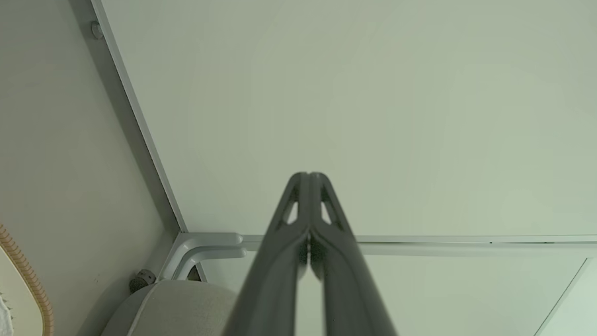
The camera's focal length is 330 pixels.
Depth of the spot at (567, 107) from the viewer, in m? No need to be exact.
~0.61 m.
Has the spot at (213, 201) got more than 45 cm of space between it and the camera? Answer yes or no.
Yes.
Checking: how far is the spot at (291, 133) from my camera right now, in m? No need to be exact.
~0.71 m.
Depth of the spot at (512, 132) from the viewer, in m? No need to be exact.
~0.65 m.
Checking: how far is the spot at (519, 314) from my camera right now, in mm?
~1017 mm.
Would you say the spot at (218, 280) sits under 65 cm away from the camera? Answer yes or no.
No.
